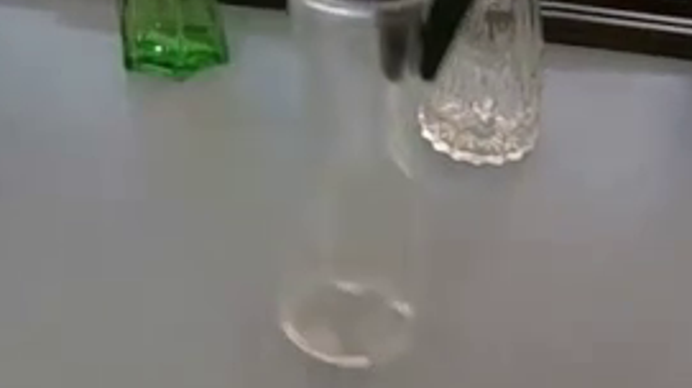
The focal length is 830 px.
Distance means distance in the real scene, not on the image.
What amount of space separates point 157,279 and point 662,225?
0.250 meters

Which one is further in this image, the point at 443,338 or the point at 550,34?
the point at 550,34

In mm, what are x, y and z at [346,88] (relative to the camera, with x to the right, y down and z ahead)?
(1, -33, 270)

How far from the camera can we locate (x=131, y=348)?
0.348 m

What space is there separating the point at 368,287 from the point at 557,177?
5.28 inches

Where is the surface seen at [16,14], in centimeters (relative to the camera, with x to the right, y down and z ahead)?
(-19.4, -10.5, 54.9)

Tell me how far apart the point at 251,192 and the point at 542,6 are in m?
0.256

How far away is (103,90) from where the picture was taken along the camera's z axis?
489mm

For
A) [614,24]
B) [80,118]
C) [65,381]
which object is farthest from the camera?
[614,24]

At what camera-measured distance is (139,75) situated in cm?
50.2

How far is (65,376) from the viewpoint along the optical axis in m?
0.337

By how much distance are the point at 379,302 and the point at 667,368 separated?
0.131 meters

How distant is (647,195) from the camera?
1.424ft

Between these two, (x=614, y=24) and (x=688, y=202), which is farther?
(x=614, y=24)

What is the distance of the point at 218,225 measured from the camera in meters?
0.406

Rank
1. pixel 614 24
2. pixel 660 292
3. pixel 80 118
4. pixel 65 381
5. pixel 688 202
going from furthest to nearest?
pixel 614 24 → pixel 80 118 → pixel 688 202 → pixel 660 292 → pixel 65 381

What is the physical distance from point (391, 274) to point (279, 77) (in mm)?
170

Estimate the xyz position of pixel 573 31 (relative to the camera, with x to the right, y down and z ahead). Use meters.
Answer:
(0.152, -0.108, 0.549)

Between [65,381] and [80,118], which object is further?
[80,118]

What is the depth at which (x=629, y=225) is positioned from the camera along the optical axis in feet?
1.356

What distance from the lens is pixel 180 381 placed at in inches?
13.21

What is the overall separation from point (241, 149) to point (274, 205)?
48 millimetres

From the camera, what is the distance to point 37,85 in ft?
1.609
